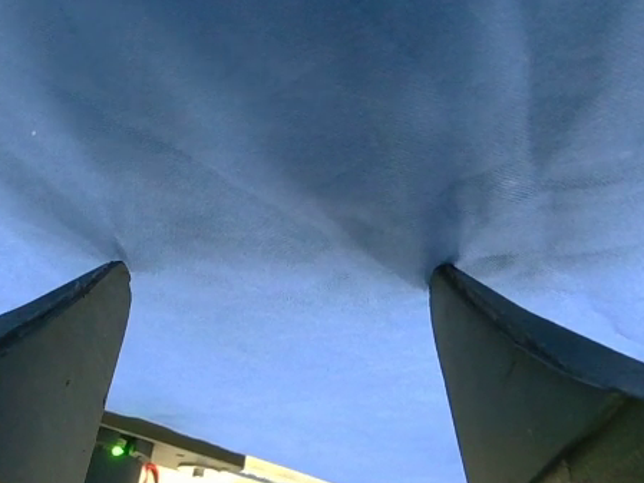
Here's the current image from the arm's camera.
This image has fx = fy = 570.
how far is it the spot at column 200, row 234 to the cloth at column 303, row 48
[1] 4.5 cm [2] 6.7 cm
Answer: 2
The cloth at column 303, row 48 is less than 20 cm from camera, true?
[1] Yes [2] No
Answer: 1
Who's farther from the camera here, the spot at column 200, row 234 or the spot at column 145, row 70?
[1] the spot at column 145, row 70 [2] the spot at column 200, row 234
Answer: 2
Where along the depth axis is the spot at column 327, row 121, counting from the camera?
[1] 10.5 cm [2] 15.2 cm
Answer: 1
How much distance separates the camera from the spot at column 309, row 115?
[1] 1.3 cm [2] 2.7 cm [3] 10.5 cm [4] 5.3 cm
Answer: 3
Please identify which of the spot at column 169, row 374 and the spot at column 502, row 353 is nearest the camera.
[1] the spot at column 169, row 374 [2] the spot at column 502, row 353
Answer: 2
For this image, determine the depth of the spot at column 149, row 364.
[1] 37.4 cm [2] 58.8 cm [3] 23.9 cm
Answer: 3
